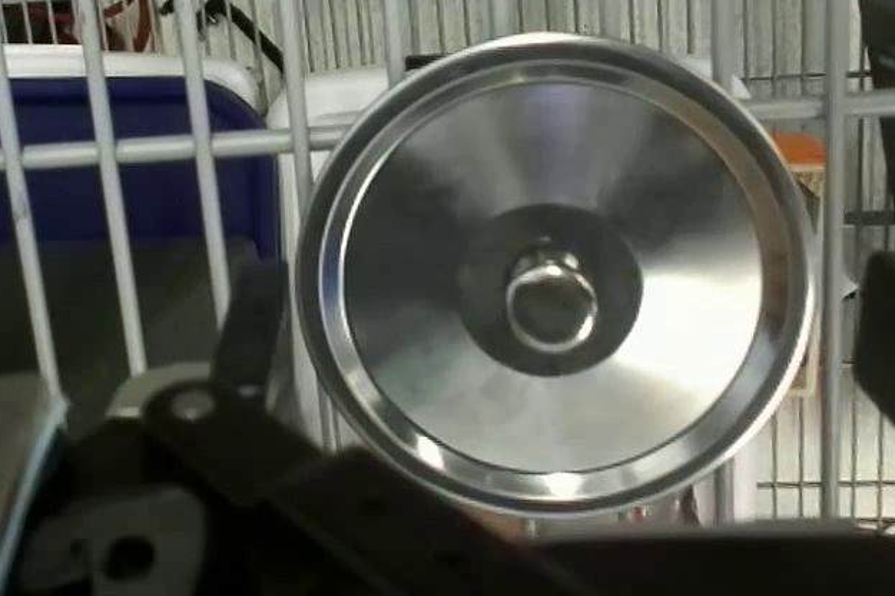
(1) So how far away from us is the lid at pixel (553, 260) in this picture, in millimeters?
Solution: About 192 millimeters.
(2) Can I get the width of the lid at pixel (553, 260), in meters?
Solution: Best guess: 0.094 meters.
